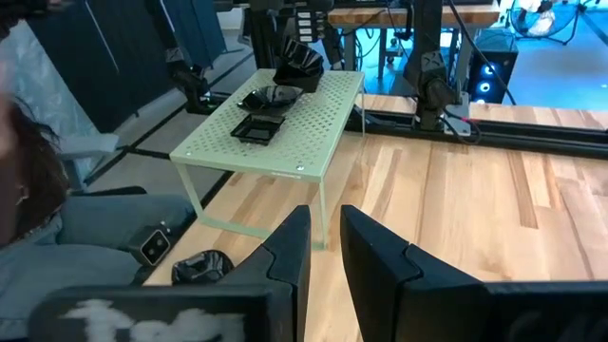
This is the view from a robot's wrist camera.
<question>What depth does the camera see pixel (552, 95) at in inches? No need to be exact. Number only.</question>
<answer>92</answer>
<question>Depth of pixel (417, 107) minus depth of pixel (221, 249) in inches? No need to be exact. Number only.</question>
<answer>6</answer>
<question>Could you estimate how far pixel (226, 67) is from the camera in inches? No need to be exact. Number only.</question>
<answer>144</answer>
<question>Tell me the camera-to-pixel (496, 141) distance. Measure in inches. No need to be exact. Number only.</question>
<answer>24</answer>
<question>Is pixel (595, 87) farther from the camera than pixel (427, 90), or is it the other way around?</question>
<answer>pixel (595, 87)</answer>
